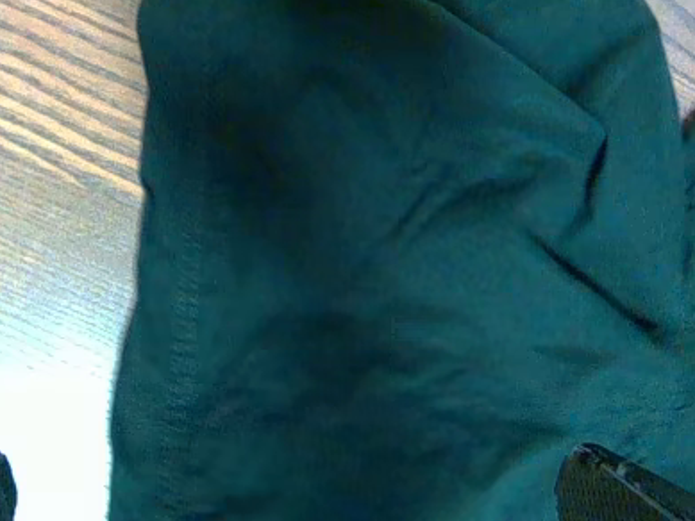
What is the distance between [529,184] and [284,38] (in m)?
0.144

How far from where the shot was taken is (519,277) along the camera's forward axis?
0.307 meters

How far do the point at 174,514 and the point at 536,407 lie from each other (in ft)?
0.625

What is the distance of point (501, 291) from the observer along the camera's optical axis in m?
0.305

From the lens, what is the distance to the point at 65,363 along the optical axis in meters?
0.258

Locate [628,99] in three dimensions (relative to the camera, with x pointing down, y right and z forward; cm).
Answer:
(-8.6, 14.8, 32.4)

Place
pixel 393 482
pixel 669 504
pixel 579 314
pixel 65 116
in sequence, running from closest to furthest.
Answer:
pixel 669 504, pixel 65 116, pixel 393 482, pixel 579 314

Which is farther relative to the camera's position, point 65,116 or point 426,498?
point 426,498

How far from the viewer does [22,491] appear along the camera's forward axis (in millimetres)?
251

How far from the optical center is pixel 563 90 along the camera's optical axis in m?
0.320

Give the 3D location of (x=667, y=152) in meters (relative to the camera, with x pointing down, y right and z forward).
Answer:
(-0.058, 0.170, 0.329)

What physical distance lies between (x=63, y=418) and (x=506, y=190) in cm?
24.5

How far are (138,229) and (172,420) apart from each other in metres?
0.093

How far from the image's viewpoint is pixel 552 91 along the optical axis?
1.001 feet

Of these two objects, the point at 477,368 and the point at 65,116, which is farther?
the point at 477,368

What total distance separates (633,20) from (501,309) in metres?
0.174

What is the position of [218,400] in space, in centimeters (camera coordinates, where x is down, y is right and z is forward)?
(6.8, -6.3, 27.6)

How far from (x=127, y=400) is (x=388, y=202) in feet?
0.521

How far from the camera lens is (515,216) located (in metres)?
0.308

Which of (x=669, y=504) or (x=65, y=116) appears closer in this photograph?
(x=669, y=504)

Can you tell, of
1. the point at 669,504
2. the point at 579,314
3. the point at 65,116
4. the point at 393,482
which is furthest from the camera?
the point at 579,314

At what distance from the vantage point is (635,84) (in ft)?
1.068

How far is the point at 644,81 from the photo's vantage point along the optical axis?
0.327 meters
